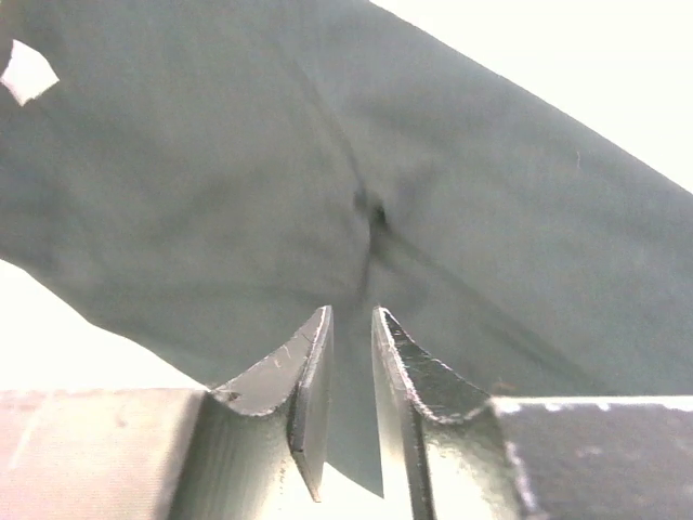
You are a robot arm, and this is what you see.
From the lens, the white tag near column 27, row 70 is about 254 millimeters away.
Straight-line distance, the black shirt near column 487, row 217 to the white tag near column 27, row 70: 287 millimeters.
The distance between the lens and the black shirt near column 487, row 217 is 242 millimeters.
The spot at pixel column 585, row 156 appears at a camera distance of 236 millimeters.
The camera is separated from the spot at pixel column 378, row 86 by 241 millimeters.
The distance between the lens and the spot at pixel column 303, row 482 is 62 millimeters.
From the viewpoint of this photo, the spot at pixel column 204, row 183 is 252 millimeters away.
